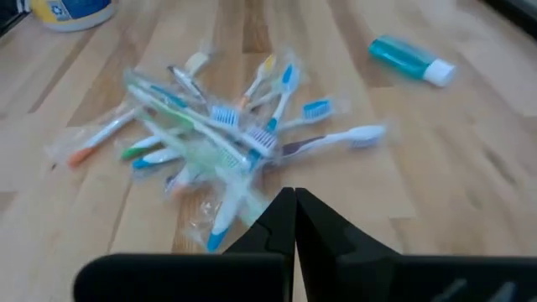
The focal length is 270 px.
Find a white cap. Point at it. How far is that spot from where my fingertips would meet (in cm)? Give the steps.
Where the fingertips would meet: at (295, 198), depth ≈ 10.9 cm
White cap: at (439, 75), depth ≈ 27.4 cm
Forward = object depth − fingertip depth = 27.4 − 10.9 = 16.5 cm
Right of the fingertips ≈ 16.2 cm
Down from the fingertips ≈ -9.7 cm
Straight-line distance = √(forward² + right² + down²) = √(16.5² + 16.2² + (-9.7)²) = 25.1 cm
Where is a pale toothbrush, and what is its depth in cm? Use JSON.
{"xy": [146, 143], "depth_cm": 24.0}
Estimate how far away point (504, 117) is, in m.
0.253
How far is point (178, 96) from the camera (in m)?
0.260
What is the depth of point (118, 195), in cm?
21.7
